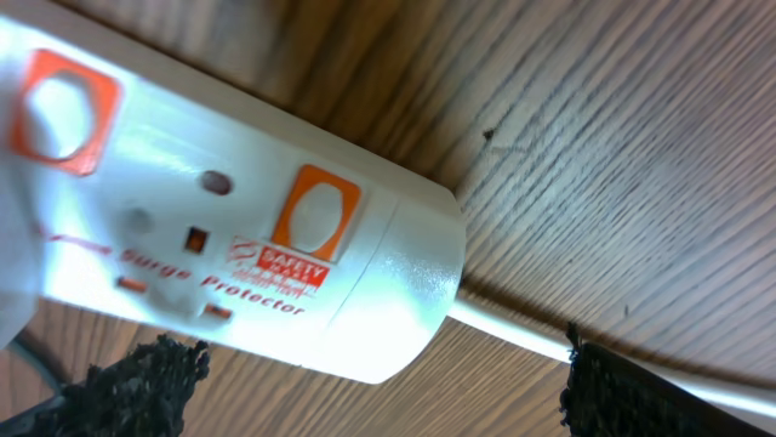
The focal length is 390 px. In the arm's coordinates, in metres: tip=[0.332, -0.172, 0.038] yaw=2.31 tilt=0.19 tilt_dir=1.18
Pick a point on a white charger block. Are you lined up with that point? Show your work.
White charger block: at (275, 244)
Going straight down, the gripper lands at: (379, 311)
Offset right in the image ≈ -0.024 m
Offset up in the image ≈ 0.024 m
Image right, in the arm's axes = (cos(yaw), sin(yaw)) = (cos(2.31), sin(2.31)) = (-0.674, 0.739)
Image up, in the arm's axes = (-sin(yaw), cos(yaw)) = (-0.739, -0.674)
Move = offset right · image right + offset up · image up = -0.024 · (-0.674, 0.739) + 0.024 · (-0.739, -0.674) = (-0.002, -0.034) m
Target = tip + move = (0.332, -0.172) + (-0.002, -0.034) = (0.330, -0.206) m
Distance to move = √((-0.002)² + (-0.034)²) = 0.034 m
Lined up (within 0.02 m)? 0.034 ≥ 0.02, so no
